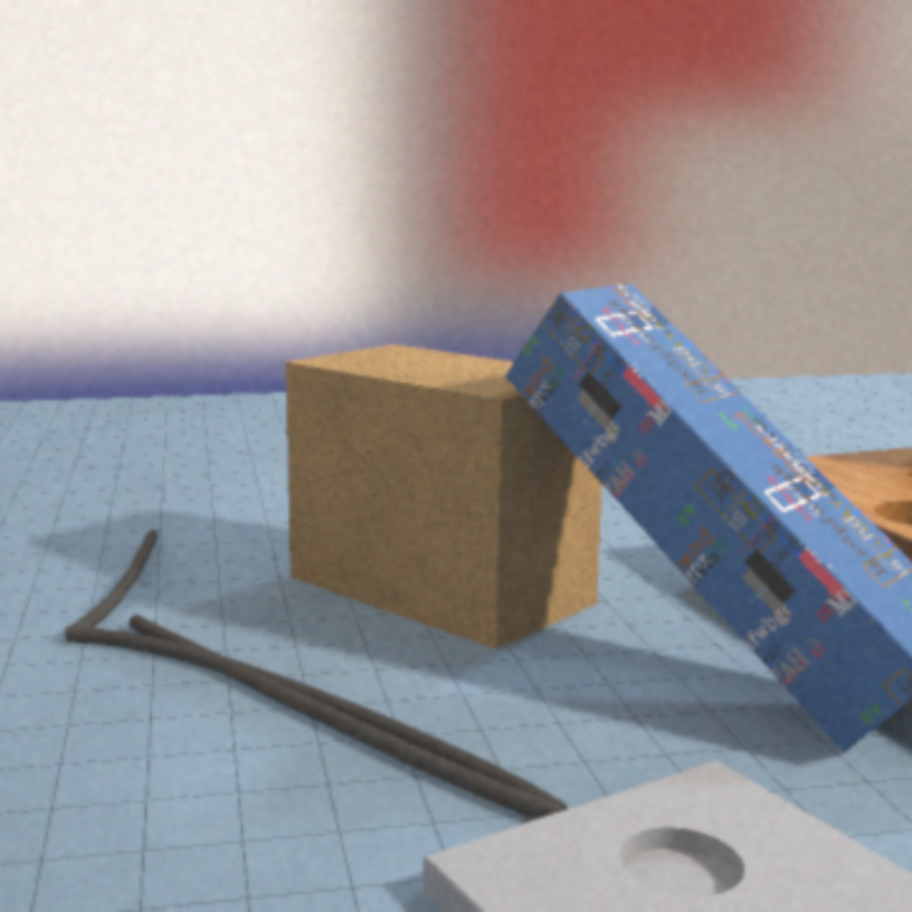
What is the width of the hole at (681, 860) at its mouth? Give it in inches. around 1 in
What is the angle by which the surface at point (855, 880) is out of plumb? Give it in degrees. around 90°
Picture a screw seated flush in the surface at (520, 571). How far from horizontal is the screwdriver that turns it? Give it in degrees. around 0°
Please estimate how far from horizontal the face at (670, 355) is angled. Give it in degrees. around 36°
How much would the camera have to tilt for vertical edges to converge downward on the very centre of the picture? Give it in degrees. around 76°
